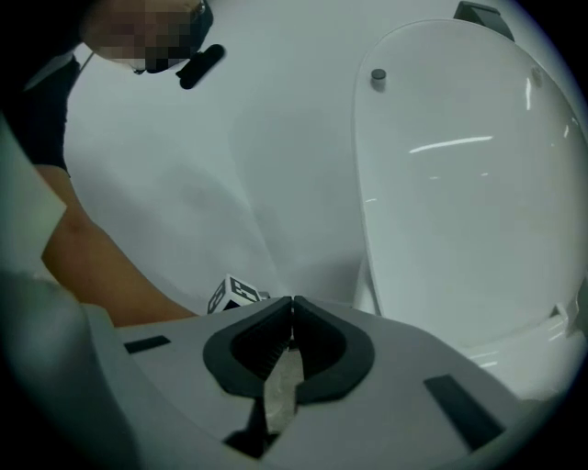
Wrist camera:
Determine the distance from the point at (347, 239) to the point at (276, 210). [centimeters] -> 30.6
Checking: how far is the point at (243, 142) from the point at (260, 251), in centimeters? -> 49.9
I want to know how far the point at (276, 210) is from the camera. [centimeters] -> 57.0
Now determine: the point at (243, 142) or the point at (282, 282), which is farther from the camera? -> point at (282, 282)
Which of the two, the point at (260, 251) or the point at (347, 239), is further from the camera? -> point at (260, 251)
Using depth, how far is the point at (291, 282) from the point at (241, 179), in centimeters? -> 55.4
